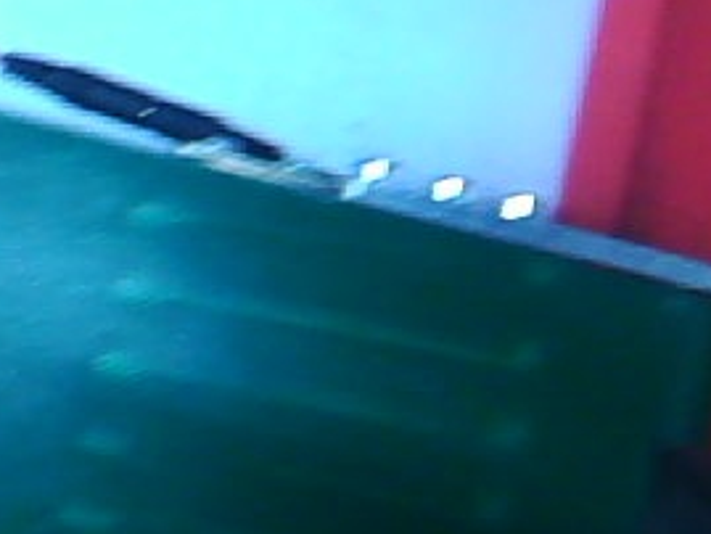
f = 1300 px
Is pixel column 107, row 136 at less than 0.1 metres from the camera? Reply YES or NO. NO
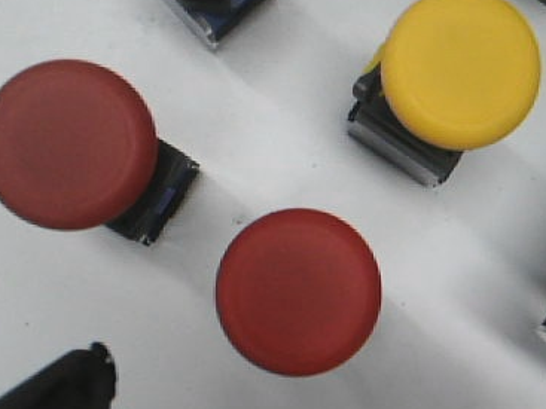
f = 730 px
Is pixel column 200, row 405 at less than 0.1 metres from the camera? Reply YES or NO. NO
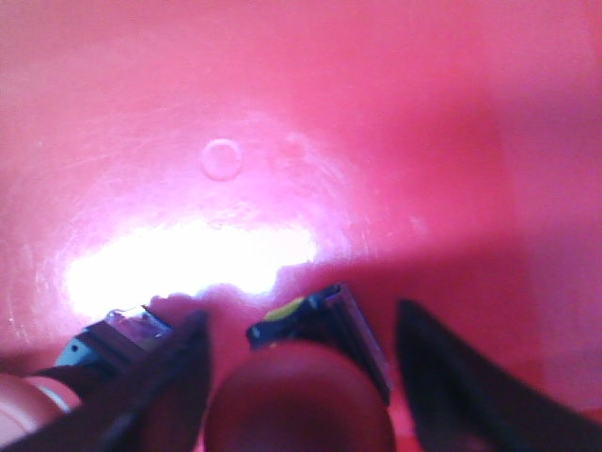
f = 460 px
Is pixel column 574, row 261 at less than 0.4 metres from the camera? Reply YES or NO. YES
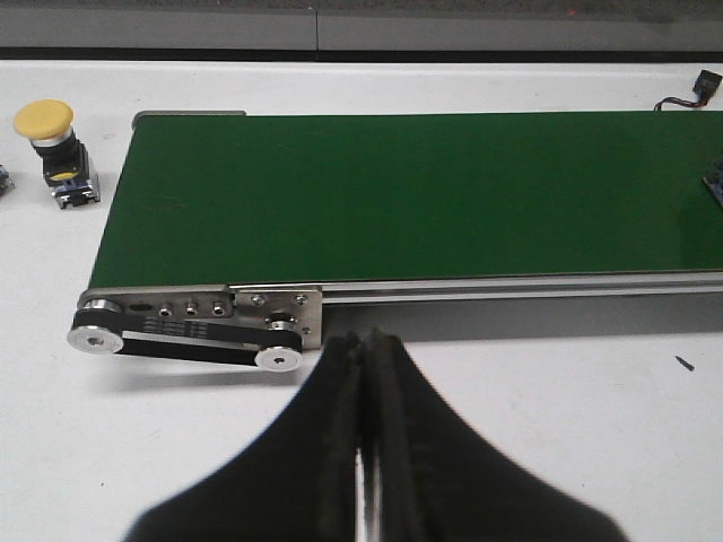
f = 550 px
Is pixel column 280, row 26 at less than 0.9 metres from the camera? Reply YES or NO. YES
